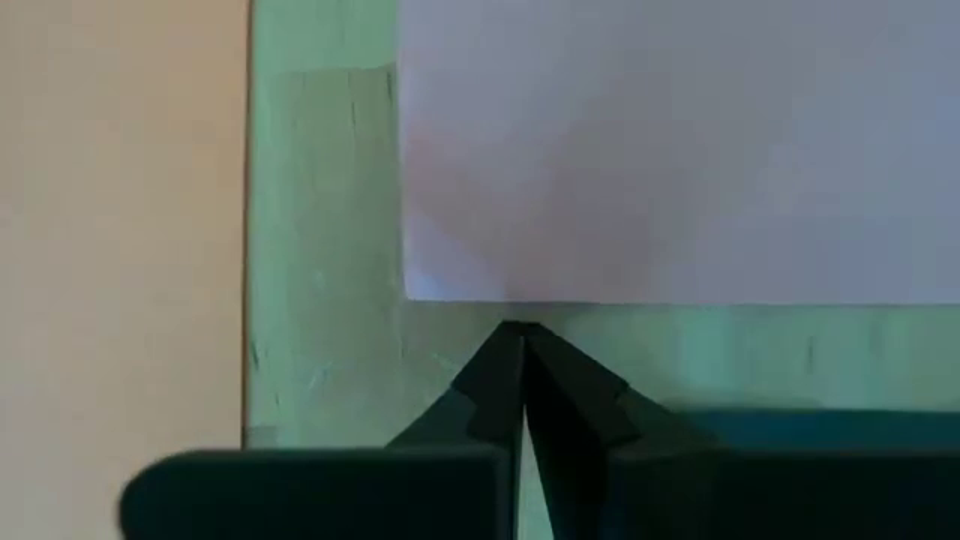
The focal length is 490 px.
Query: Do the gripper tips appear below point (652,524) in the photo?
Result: No.
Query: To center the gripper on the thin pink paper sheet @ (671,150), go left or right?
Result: Looks like right.
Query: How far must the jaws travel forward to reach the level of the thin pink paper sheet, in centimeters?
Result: 1.1 centimeters more.
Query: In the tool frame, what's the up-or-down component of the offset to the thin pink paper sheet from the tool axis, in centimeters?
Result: A correction of 4.4 centimeters up.
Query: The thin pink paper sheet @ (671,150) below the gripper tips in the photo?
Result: No.
